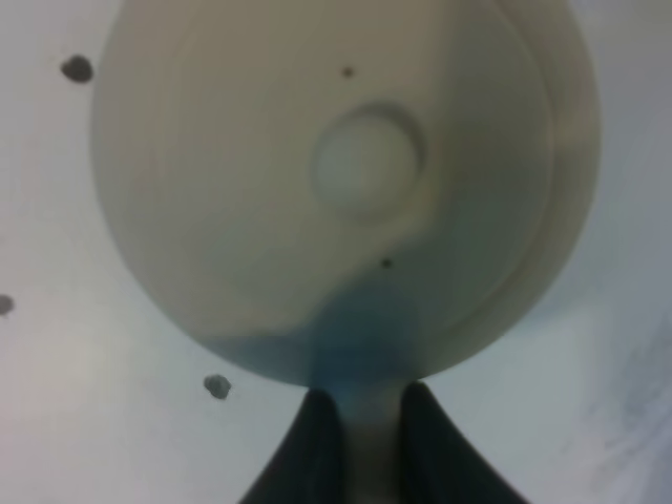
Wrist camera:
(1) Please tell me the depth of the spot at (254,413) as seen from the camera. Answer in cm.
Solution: Approximately 18.3 centimetres.
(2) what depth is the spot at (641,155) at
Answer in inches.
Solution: Roughly 7.2 inches.
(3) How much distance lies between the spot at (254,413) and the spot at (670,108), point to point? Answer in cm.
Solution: 14.7 centimetres or so.
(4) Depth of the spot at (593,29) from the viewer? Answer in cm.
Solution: 17.4 centimetres or so.
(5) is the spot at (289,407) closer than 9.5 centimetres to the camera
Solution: no
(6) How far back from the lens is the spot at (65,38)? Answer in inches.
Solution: The depth is 6.3 inches.
